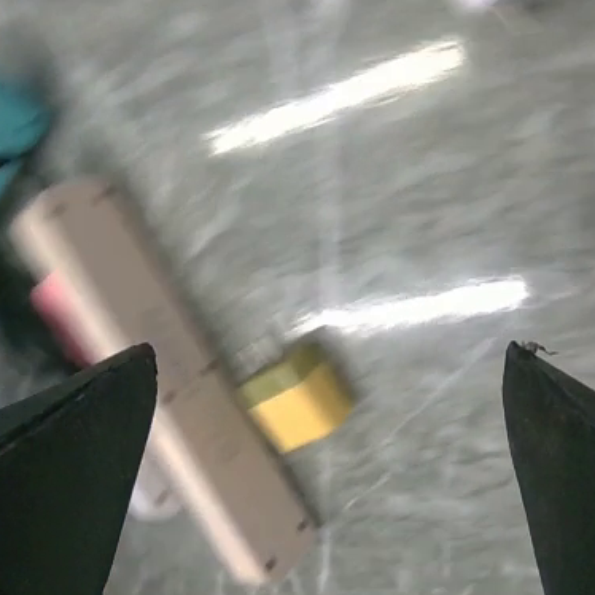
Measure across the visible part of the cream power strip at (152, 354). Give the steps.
True size ≈ 24.8 cm
Endpoints: (49, 189), (288, 569)
Size in the image = √((288 − 49)² + (569 − 189)²) = 449 px
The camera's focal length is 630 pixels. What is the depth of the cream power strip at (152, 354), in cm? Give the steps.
Depth = focal length × true size ÷ size in the image = 630 × 24.8 ÷ 449 = 34.8 cm
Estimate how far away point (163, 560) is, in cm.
46.4
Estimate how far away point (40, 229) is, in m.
0.320
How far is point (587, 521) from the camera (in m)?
0.094
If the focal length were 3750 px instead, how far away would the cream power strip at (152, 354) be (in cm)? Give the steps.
Depth = focal length × true size ÷ size in the image = 3750 × 24.8 ÷ 449 = 207.1 cm
